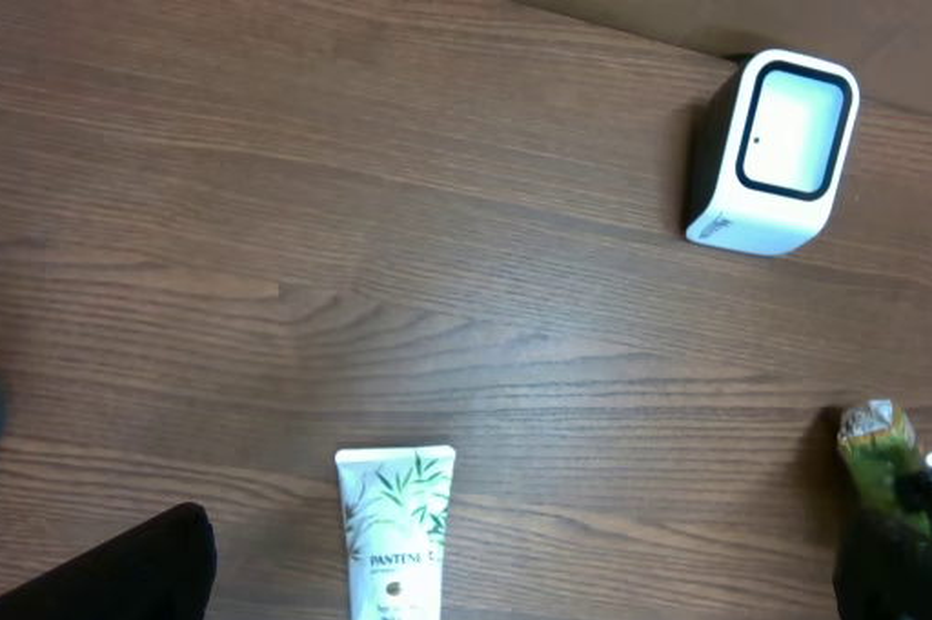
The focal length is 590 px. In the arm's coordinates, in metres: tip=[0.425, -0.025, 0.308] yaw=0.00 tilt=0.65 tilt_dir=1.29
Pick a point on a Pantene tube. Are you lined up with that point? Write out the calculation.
Pantene tube: pixel (395, 479)
Where the gripper would land if lowered vertically: (416, 451)
Gap right in the image ≈ -0.013 m
Gap up in the image ≈ -0.018 m
Image right, in the arm's axes = (cos(yaw), sin(yaw)) = (cos(0.00), sin(0.00)) = (1.000, 0.000)
Image up, in the arm's axes = (-sin(yaw), cos(yaw)) = (0.000, 1.000)
Move = gap right * image right + gap up * image up = -0.013 * (1.000, 0.000) + (-0.018) * (0.000, 1.000) = (-0.013, -0.018) m
Goal = tip + move = (0.425, -0.025) + (-0.013, -0.018) = (0.412, -0.043) m
Length of the move = sqrt((-0.013)^2 + (-0.018)^2) = 0.022 m
Lined up (within 0.02 m)? 0.022 >= 0.02, so no
